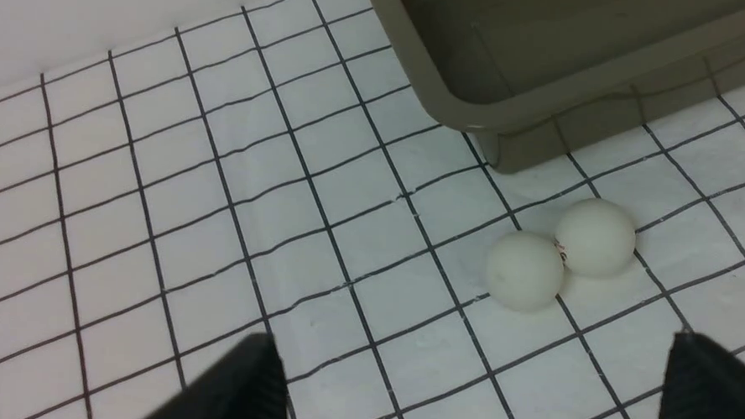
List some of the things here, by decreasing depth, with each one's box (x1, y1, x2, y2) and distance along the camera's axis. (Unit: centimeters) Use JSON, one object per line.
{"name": "white ball", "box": [555, 199, 636, 278], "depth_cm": 36.7}
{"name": "white ball", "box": [486, 232, 565, 312], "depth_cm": 36.0}

